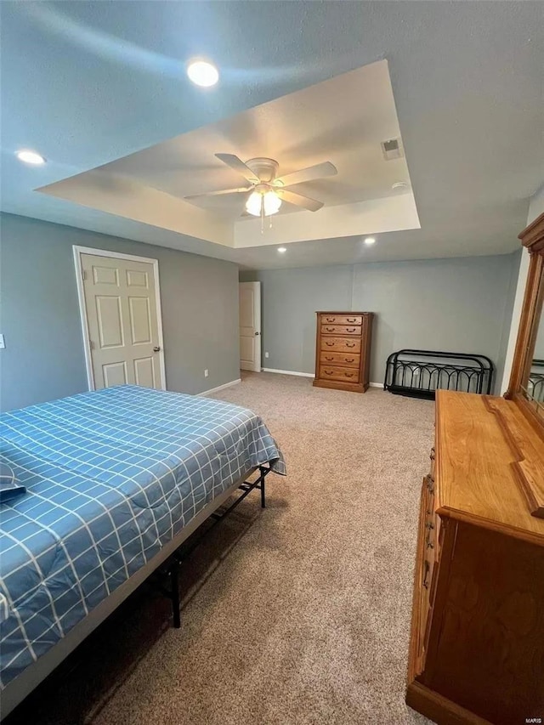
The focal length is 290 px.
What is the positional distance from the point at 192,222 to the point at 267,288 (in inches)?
113

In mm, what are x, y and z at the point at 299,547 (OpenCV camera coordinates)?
(171, 1149, 1788)

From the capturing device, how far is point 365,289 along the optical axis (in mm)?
5176

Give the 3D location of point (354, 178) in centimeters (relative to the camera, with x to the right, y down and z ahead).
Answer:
(73, -164, 257)

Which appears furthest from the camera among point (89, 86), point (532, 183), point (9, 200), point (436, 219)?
point (436, 219)

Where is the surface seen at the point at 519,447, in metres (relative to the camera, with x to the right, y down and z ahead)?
(0.98, 0.34, 1.14)

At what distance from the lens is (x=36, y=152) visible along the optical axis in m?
1.57

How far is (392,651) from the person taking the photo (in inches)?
49.3

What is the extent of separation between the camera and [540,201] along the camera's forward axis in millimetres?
1937

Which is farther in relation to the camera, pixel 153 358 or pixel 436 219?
pixel 153 358

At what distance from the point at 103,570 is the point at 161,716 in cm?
57

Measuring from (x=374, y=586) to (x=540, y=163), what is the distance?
8.16ft

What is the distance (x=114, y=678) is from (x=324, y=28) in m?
2.36

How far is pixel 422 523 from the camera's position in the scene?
1.84m

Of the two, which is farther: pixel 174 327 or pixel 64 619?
pixel 174 327

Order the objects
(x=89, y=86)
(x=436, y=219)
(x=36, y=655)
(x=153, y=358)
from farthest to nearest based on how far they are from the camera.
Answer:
(x=153, y=358), (x=436, y=219), (x=89, y=86), (x=36, y=655)

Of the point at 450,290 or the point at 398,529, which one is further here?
the point at 450,290

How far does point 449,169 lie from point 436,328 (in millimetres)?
3503

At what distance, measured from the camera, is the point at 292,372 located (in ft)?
20.2

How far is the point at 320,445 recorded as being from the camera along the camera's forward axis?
3064 millimetres

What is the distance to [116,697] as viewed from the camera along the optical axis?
3.57 ft

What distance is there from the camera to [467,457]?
3.61ft

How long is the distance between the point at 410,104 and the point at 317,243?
260cm
